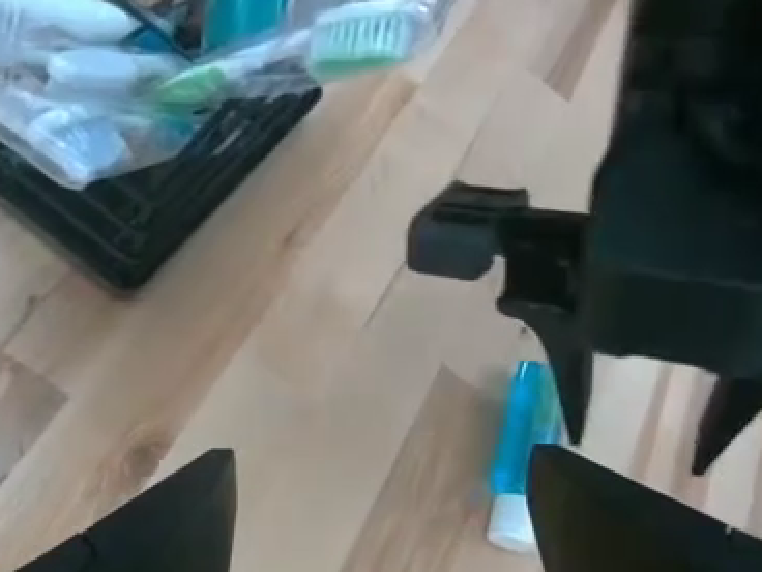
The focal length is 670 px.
Where do I need to move, side to side and up and down, to be pointing at the white cap? Round it.
Answer:
Centering the claw on the white cap means moving it 0.08 m right and 0.14 m down.
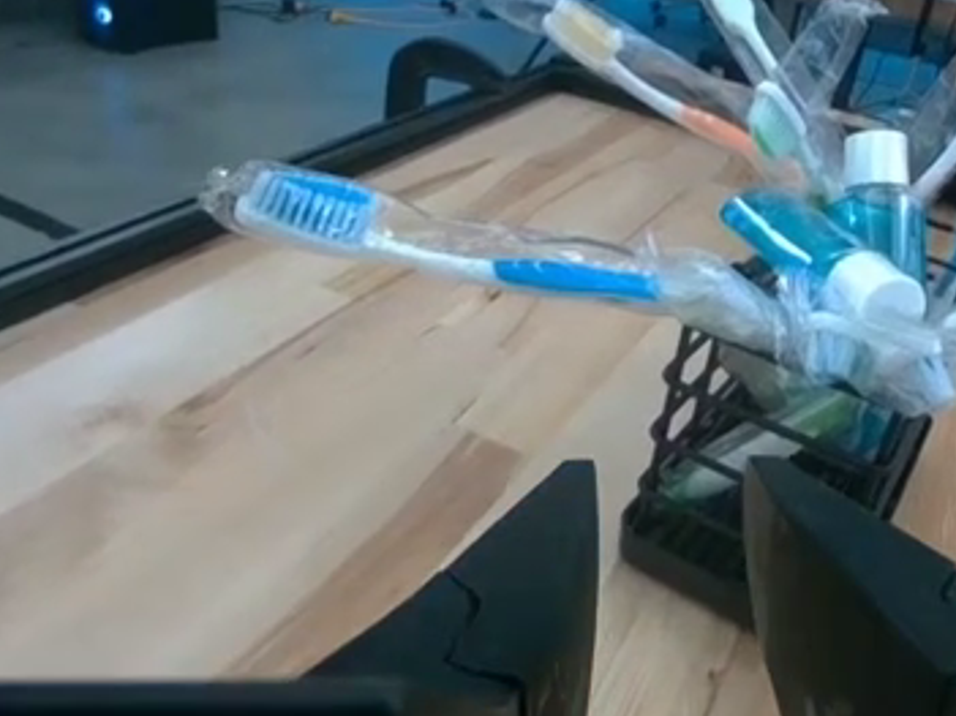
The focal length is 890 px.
Where do I need to move, side to side and up and down, to be pointing at the basket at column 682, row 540? Round it.
Answer:
Centering the claw on the basket means moving it 0.02 m right and 0.12 m down.
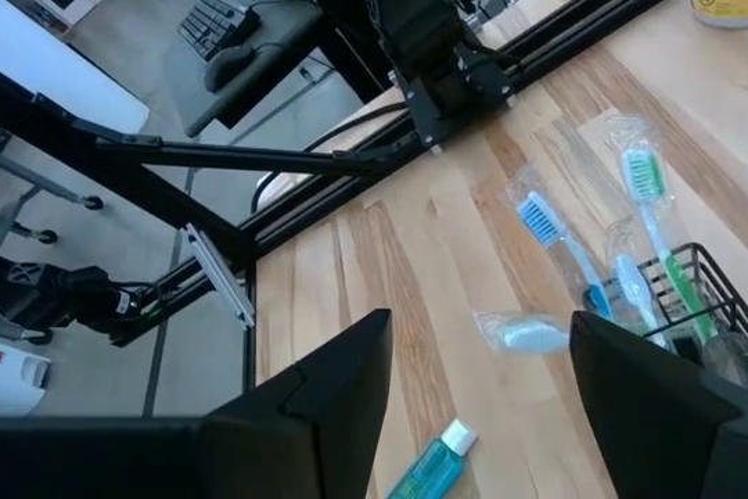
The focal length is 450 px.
Where do I need to move, side to side and up and down, to be pointing at the small teal tube? Round it.
Answer:
Centering the claw on the small teal tube means moving it 0.02 m left and 0.23 m down.
